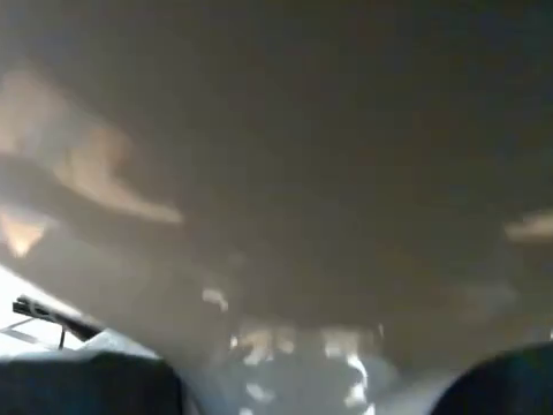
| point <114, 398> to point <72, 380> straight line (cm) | 0.8 |
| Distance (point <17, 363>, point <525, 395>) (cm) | 5.7 |
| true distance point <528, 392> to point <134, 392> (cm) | 4.7 |
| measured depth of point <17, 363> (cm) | 3.4 |
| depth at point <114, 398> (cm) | 3.9 |
